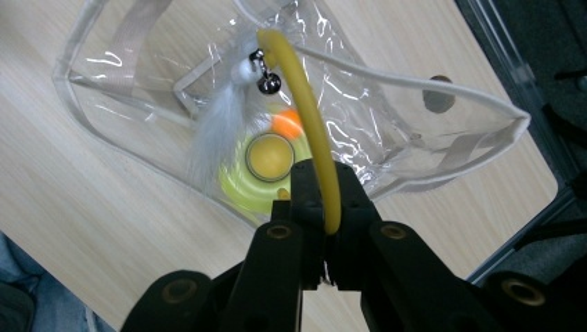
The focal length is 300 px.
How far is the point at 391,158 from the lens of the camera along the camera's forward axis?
0.397 metres

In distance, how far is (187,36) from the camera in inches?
13.37

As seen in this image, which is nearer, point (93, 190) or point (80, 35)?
point (80, 35)

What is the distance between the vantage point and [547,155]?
3.896ft

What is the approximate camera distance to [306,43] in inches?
14.29

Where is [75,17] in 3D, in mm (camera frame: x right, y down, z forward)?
(-237, -162, 326)

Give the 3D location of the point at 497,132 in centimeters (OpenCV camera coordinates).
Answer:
(14.1, -2.3, 20.6)

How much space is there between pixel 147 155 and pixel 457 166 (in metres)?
0.319

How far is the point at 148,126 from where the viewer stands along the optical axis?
0.347 metres

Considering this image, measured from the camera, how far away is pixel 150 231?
0.363 m

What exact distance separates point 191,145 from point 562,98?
4.749 ft

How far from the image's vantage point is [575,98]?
1178 mm

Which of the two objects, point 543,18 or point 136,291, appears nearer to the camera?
point 136,291

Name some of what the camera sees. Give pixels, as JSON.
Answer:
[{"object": "yellow wand", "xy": [305, 118]}]

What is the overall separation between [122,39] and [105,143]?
0.338 ft

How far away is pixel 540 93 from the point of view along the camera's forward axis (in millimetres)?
1150

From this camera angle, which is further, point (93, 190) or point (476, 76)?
point (476, 76)

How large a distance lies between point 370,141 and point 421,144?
71 mm
